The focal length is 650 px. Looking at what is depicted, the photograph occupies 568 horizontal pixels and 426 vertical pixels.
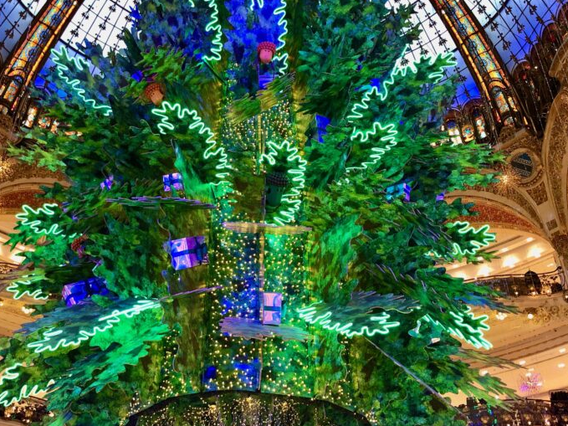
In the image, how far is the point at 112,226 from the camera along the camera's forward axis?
5.06m

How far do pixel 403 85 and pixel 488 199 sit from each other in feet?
45.4

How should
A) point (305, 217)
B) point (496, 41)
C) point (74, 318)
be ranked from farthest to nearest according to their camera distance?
1. point (496, 41)
2. point (305, 217)
3. point (74, 318)

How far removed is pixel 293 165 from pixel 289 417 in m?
2.09

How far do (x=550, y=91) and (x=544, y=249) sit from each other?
213 inches

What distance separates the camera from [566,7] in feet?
54.1

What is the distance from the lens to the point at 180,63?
543 centimetres

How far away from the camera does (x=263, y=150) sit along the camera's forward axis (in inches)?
230

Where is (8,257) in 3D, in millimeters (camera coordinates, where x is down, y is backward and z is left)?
(1375, -19812, 8540)

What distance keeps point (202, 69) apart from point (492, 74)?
47.5 ft

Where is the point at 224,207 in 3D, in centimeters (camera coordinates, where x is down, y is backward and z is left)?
(-4, -556, 51)

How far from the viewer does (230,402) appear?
17.2 feet

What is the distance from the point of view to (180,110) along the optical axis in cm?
498

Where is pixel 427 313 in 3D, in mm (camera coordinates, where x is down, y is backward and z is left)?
(801, -5233, -1139)

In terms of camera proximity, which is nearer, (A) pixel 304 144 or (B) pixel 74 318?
(B) pixel 74 318

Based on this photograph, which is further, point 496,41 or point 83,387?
point 496,41

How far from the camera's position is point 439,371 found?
17.7 ft

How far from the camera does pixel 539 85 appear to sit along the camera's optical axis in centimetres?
1776

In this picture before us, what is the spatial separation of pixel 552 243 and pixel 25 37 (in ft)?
49.7

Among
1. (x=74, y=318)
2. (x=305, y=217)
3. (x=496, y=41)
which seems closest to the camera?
(x=74, y=318)

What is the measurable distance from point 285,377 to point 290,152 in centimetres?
176

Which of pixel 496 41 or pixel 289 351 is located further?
pixel 496 41

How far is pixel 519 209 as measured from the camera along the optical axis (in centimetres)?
1820
